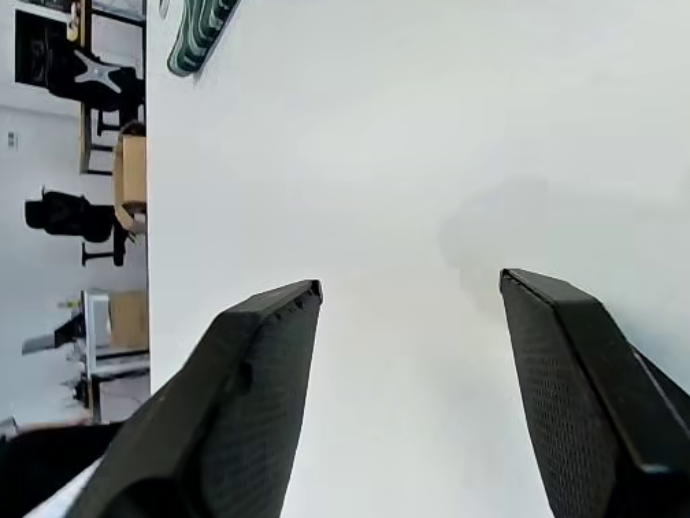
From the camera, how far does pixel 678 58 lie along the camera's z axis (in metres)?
0.079

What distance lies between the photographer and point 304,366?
9.4 centimetres

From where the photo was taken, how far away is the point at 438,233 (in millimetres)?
133

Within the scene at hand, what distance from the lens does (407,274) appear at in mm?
144

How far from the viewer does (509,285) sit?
8.6 centimetres

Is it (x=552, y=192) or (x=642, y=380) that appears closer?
(x=642, y=380)

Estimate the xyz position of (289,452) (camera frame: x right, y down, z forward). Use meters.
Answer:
(-0.011, 0.038, 0.082)

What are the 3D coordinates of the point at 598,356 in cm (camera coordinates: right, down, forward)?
(3.7, 1.4, 5.7)

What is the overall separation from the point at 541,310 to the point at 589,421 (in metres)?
0.021

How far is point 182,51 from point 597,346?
0.432 m

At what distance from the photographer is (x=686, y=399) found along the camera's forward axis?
0.172 feet

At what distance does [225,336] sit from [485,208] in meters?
0.082

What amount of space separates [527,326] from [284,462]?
5.4 centimetres

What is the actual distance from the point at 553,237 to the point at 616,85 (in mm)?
36

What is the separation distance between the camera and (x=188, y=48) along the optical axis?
382 millimetres

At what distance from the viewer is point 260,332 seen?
7.0 centimetres

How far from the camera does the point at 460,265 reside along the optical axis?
0.124 meters

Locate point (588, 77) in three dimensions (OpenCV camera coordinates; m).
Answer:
(0.057, -0.043, 0.093)
